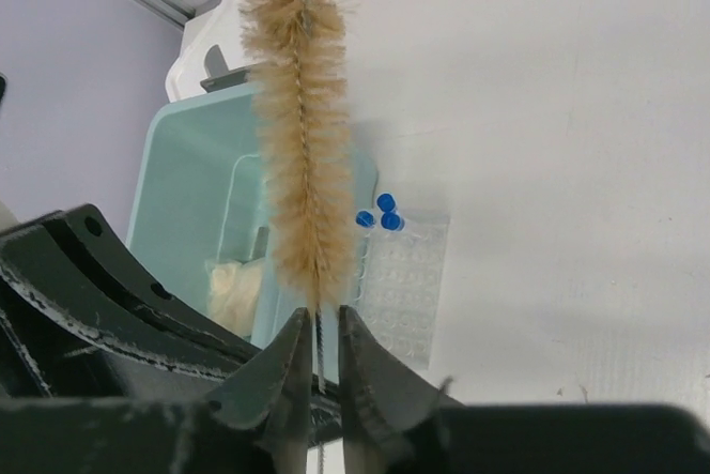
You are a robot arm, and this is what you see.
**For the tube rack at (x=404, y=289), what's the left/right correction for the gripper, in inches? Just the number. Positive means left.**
-2.7

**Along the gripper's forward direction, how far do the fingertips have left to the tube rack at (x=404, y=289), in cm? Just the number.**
16.4

